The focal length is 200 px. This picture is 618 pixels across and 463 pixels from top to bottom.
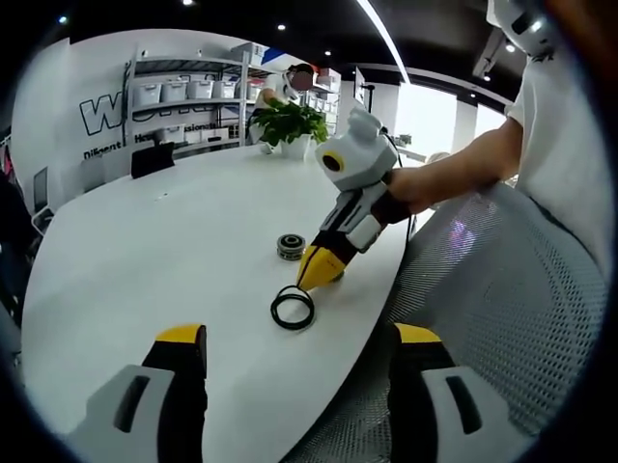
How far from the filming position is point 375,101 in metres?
4.72

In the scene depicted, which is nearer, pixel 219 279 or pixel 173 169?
pixel 219 279

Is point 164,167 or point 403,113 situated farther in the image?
point 403,113

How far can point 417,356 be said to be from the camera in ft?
0.22

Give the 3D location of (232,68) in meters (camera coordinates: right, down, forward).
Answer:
(-1.019, -2.321, 2.018)

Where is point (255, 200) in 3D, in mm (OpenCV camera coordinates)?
(-116, -80, 465)

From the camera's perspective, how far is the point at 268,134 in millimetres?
871

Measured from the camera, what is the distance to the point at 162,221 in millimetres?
353

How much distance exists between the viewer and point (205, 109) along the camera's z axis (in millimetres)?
2272

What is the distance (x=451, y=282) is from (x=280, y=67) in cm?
440.7

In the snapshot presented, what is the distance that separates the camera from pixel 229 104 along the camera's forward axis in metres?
2.36

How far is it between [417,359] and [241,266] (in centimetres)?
24.2

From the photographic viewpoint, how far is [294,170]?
740 mm

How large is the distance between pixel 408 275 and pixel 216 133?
2825mm

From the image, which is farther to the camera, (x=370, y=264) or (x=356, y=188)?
(x=370, y=264)

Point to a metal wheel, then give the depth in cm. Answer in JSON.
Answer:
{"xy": [291, 247], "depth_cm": 28.0}

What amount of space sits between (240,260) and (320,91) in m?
4.93

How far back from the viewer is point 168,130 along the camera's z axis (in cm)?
167.7
